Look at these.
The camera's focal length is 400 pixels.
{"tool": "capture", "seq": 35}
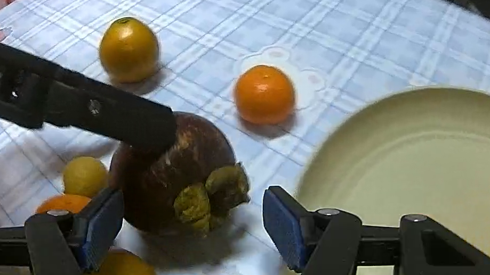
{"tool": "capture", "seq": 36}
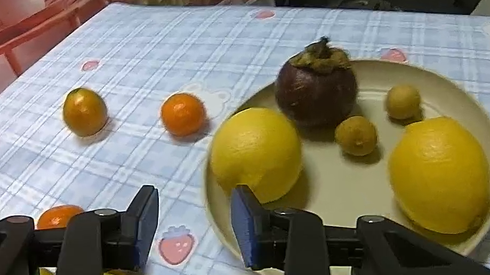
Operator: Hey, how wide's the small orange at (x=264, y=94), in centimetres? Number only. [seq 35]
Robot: 3.7
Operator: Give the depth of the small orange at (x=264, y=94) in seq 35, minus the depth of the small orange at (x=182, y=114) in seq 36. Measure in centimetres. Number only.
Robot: -9.4
